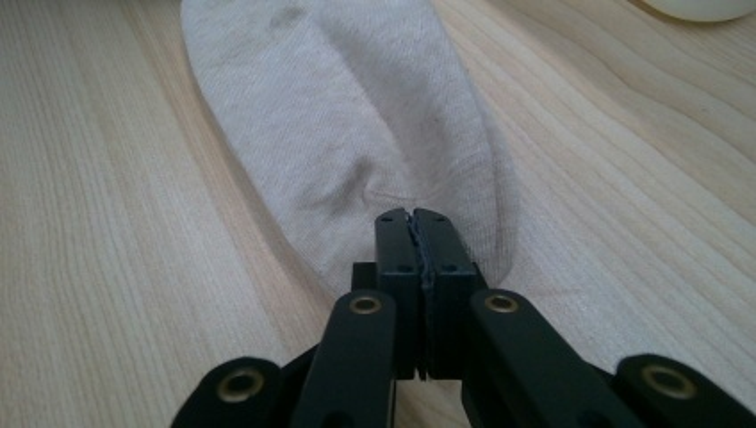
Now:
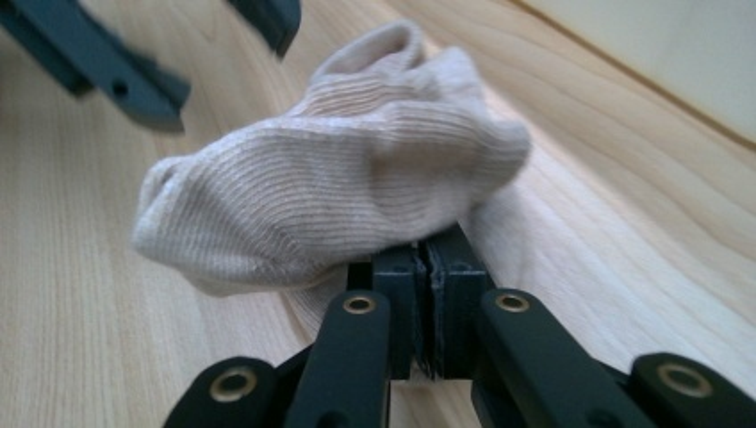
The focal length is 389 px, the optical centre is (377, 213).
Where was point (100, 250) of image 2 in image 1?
[87, 119]
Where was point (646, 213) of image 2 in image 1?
[578, 70]
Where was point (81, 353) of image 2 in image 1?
[82, 202]
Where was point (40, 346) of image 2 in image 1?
[39, 199]
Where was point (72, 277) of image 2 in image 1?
[61, 142]
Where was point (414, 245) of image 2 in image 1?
moved
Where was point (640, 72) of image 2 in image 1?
out of view
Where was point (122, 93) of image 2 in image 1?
moved
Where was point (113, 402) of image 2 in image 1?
[120, 236]
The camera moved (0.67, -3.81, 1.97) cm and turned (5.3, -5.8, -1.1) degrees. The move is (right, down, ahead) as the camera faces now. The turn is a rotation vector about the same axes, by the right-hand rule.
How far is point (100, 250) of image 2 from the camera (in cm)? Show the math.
Match in image 1: (87, 119)
Lens distortion: small
Without the rotation = (87, 119) rotated by (-5.3, 5.8, 1.1) degrees = (150, 156)
Parallax in y = 156 − 250 = -94 px
Pixels from centre = 156 − 213 = -57 px
Depth = (focal length × move down − pixels from centre × move ahead) / parallax = (389 × (-3.81) − (-57) × 1.97) / (-94) = (-1482.09 − (-112.29)) / (-94) = -1369.8 / (-94) = 14.6 cm
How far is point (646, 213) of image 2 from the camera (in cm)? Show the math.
Match in image 1: (578, 70)
Lens distortion: small
Without the rotation = (578, 70) rotated by (-5.3, 5.8, 1.1) degrees = (626, 107)
Parallax in y = 107 − 213 = -106 px
Pixels from centre = 107 − 213 = -106 px
Depth = (focal length × move down − pixels from centre × move ahead) / parallax = (389 × (-3.81) − (-106) × 1.97) / (-106) = (-1482.09 − (-208.82)) / (-106) = -1273.27 / (-106) = 12.0 cm
